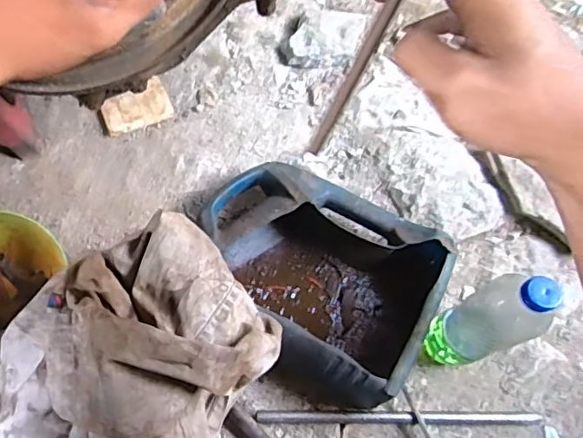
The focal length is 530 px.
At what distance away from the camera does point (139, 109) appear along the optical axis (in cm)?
77.7

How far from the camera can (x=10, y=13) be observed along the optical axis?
22.6 centimetres

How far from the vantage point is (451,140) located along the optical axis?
83.6cm

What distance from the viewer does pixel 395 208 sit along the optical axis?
0.792 metres

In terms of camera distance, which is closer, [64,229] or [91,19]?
[91,19]

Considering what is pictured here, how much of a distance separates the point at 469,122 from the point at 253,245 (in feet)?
1.631

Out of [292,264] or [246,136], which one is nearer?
[292,264]

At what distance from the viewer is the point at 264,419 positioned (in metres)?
0.633

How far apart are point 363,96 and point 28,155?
0.517 metres

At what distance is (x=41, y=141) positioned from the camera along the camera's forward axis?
0.744 meters

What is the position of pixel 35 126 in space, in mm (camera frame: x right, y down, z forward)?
(-381, -139, 746)

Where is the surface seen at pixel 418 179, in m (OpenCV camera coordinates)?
(0.179, -0.056, 0.796)

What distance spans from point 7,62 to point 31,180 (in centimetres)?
54.7

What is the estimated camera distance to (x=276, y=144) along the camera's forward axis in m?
0.814

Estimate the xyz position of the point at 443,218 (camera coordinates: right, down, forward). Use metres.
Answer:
(0.208, -0.001, 0.777)

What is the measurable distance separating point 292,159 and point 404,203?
17.3 centimetres

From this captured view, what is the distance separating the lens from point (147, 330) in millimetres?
422

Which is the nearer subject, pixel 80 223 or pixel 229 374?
pixel 229 374

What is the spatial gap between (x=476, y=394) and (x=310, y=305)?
231mm

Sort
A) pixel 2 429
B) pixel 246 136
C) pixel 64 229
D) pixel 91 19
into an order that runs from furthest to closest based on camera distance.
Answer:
pixel 246 136 > pixel 64 229 > pixel 2 429 > pixel 91 19

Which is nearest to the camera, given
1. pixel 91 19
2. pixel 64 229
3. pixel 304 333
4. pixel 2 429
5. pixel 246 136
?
pixel 91 19

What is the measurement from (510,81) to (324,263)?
50.7cm

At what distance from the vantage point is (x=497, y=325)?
58.2 cm
